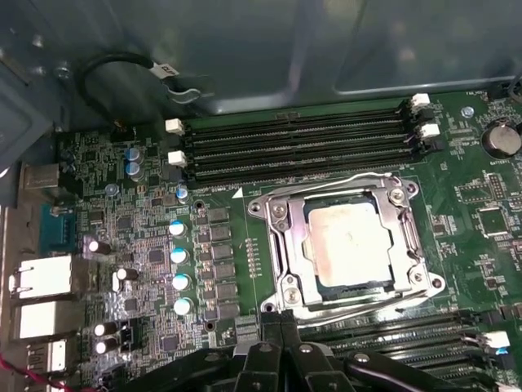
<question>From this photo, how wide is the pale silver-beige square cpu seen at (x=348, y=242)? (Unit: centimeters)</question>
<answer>4.5 cm</answer>
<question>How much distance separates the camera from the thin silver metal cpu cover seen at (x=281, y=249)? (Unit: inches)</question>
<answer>7.0 in</answer>
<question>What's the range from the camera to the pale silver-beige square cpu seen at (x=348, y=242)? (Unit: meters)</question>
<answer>0.176 m</answer>
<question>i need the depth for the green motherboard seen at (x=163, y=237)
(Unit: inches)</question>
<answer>7.1 in</answer>
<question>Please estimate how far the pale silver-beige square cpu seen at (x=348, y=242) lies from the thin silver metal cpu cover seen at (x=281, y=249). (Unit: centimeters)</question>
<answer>3.7 cm</answer>
